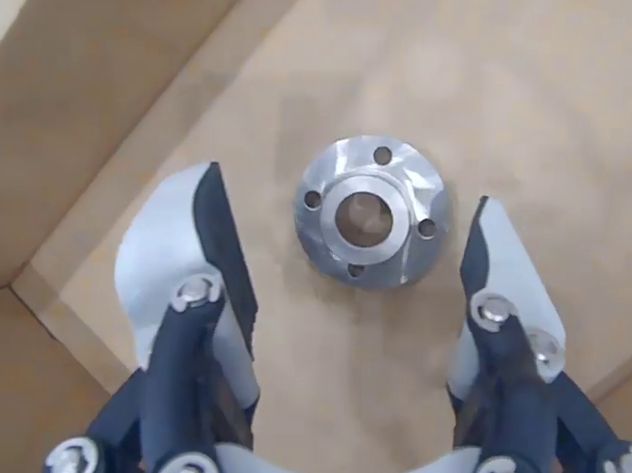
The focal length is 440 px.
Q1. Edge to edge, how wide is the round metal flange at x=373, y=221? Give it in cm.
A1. Approx. 5.4 centimeters.

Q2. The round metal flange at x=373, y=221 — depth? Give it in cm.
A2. Approx. 15.2 centimeters.

